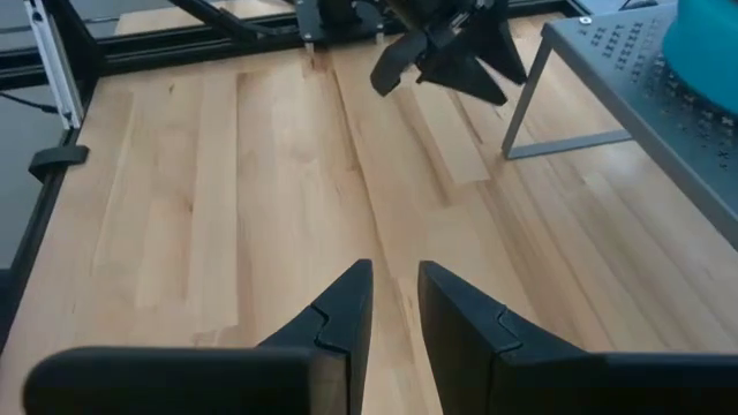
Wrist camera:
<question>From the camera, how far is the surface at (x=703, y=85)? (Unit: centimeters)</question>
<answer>Roughly 21.7 cm from the viewpoint.</answer>
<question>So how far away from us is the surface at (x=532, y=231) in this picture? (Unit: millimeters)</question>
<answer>Depth: 363 mm.</answer>
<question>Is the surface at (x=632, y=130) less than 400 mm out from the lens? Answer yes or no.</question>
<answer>yes</answer>
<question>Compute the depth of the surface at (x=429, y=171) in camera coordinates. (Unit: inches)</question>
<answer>I'd say 16.2 in.</answer>
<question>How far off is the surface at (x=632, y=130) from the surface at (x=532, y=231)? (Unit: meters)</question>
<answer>Close to 0.147 m.</answer>
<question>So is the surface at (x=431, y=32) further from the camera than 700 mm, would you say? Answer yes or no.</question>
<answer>no</answer>
